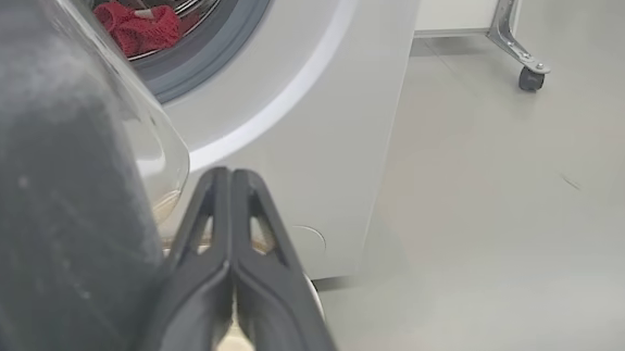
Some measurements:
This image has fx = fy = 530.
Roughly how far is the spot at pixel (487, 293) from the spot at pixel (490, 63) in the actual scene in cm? ~68.0 cm
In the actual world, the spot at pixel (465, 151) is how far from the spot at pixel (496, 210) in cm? ~14.5 cm
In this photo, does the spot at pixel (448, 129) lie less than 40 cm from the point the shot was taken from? No
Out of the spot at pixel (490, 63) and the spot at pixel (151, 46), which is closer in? The spot at pixel (151, 46)
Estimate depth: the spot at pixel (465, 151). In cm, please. ~99.0 cm
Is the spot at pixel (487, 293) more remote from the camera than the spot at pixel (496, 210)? No
